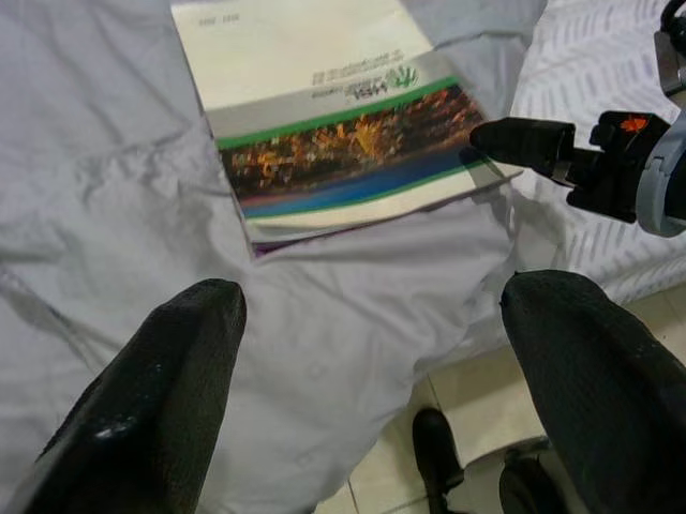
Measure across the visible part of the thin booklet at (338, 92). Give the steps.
Actual span ≈ 20.1 cm
Opposite edges: (213, 133), (445, 58)
Span in pixels = √((445 - 213)² + (133 - 58)²) = 244 px
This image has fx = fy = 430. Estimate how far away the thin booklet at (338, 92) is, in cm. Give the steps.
Depth = focal length · actual span / span in pixels = 430 · 20.1 / 244 = 35.4 cm
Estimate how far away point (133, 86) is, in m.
0.344
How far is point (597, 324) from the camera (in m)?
0.070
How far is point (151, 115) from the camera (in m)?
0.336
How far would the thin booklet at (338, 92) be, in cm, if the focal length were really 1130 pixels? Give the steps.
Depth = focal length · actual span / span in pixels = 1130 · 20.1 / 244 = 93.1 cm
